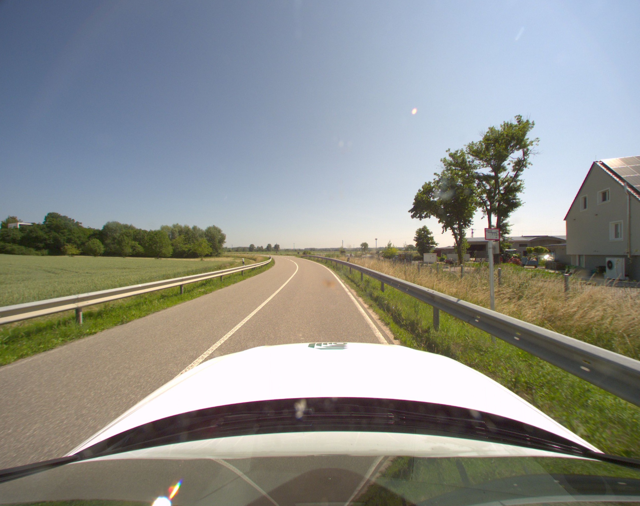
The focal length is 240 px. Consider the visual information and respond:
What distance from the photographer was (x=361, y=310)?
6205 millimetres

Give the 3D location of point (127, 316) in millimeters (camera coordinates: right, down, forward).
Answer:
(-5092, 1647, 6182)

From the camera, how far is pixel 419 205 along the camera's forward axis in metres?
36.2

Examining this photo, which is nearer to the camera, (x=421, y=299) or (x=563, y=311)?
(x=421, y=299)

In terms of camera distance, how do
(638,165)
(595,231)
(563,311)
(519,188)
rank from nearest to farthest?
1. (563,311)
2. (638,165)
3. (595,231)
4. (519,188)

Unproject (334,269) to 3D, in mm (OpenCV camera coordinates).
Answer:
(870, 1432, 19729)

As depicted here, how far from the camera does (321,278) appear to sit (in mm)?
14107

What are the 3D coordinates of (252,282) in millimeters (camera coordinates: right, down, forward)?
(-4193, 1755, 13946)

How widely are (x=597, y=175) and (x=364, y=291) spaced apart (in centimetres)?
2851

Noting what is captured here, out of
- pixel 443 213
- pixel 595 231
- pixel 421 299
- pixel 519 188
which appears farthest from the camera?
pixel 443 213

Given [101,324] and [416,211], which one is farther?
[416,211]

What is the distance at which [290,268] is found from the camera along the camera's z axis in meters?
25.6

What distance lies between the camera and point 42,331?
15.7 feet

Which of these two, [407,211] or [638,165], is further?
[407,211]

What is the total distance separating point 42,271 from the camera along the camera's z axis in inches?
1055

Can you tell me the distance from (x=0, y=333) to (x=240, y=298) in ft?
17.0

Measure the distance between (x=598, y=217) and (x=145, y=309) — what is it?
34316mm

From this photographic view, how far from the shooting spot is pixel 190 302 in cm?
831

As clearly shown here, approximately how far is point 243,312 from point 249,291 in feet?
13.0

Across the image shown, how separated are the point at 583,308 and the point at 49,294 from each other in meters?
20.2

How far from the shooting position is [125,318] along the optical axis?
6032 mm

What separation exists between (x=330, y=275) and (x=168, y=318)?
34.3ft

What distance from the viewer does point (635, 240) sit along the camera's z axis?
705 inches
